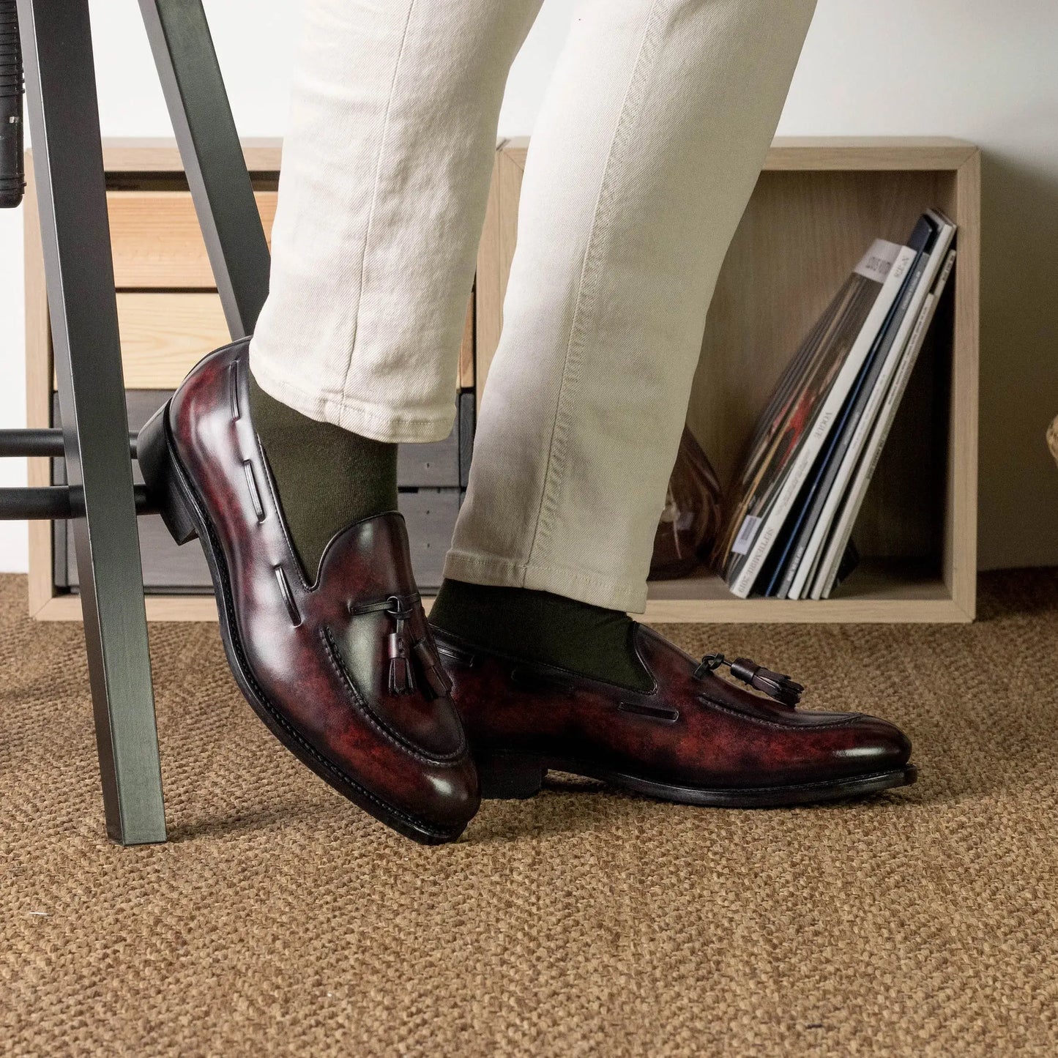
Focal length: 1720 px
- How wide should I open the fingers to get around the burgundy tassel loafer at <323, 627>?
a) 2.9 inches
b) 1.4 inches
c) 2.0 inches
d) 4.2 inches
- d)
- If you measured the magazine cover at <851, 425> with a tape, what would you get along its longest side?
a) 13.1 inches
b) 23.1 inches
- a)
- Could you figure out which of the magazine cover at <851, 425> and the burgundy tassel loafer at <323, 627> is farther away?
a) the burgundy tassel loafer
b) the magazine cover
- b)
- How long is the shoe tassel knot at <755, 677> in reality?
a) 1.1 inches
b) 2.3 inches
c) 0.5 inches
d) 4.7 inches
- b)
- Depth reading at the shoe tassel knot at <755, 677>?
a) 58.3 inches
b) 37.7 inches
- b)
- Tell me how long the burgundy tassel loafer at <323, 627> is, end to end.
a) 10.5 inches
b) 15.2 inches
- a)
